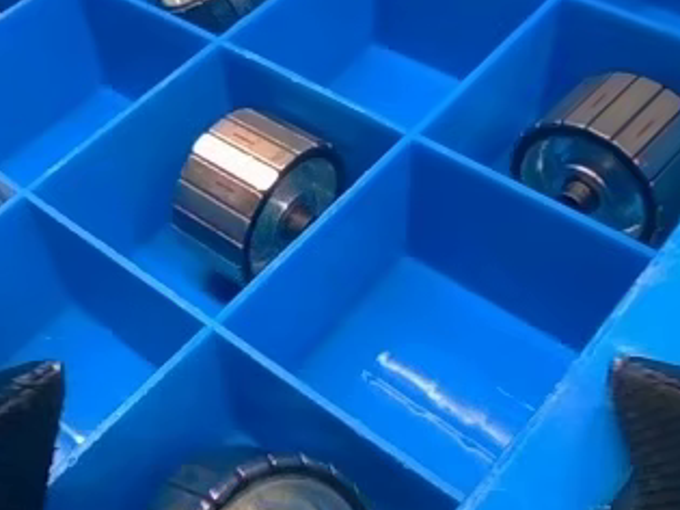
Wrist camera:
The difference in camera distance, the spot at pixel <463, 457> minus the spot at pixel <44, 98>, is -4 centimetres.
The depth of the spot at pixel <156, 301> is 15 centimetres.
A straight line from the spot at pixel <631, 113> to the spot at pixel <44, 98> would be 13 centimetres long.
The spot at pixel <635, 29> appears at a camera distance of 18 centimetres.
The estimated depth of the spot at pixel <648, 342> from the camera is 12 centimetres.
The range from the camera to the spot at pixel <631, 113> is 17 centimetres.
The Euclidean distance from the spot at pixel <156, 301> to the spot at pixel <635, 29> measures 11 centimetres.
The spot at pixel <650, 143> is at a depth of 17 centimetres.
